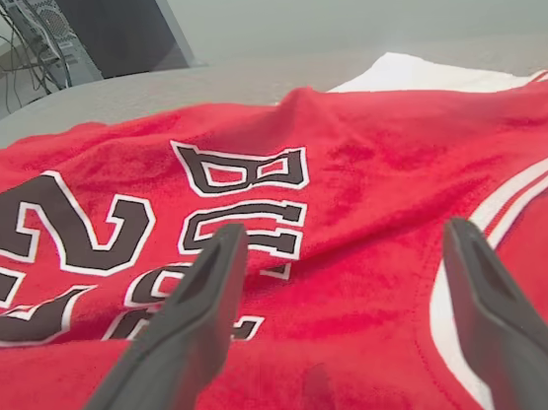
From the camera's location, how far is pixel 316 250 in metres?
0.190

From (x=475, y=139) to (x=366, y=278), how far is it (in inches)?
3.44

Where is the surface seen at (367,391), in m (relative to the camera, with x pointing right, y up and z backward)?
(0.026, -0.051, -0.132)

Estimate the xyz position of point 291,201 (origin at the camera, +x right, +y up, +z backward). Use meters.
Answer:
(0.008, 0.001, -0.215)

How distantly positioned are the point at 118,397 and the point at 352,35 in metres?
0.676

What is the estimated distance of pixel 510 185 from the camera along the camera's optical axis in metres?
0.183

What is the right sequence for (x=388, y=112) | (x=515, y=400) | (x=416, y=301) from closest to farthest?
(x=515, y=400) < (x=416, y=301) < (x=388, y=112)

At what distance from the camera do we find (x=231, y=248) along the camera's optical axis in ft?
0.313

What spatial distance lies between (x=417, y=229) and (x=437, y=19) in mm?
501

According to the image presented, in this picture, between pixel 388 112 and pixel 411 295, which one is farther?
pixel 388 112

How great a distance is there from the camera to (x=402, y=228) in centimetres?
18.9

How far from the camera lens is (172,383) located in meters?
0.072

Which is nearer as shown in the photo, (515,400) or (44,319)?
(515,400)

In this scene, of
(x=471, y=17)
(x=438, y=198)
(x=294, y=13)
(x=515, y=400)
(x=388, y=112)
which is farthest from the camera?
(x=294, y=13)

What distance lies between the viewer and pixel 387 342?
0.146 m

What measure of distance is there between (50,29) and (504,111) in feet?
4.427

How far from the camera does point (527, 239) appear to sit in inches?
6.36

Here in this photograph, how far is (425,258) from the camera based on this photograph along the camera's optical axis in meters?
0.174

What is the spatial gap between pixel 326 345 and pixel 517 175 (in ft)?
0.342

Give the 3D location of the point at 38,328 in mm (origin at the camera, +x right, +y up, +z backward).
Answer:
(-90, -48, -200)

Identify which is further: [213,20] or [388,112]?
[213,20]

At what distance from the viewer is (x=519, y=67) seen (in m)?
0.263

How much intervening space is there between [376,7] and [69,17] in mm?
965
